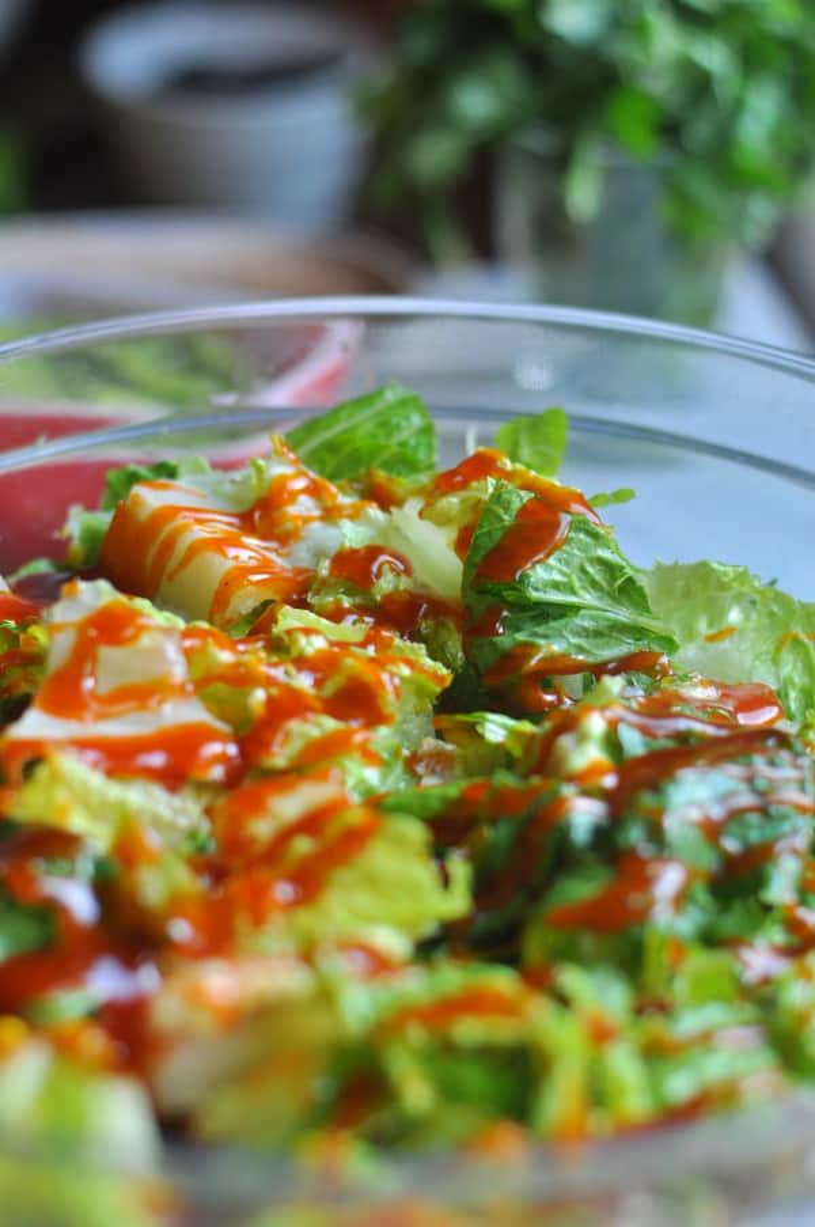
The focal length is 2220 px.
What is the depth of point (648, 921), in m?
0.358
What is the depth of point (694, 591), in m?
0.469
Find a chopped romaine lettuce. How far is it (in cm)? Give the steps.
Pixel: (557, 597)
Edge pixels: (467, 553), (671, 648)
Span in pixels = √((671 - 467)² + (648 - 553)²) = 225 px
Real span ≈ 4.5 cm
Depth = focal length × real span / span in pixels = 2220 × 4.5 / 225 = 44.4 cm
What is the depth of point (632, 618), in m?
0.452
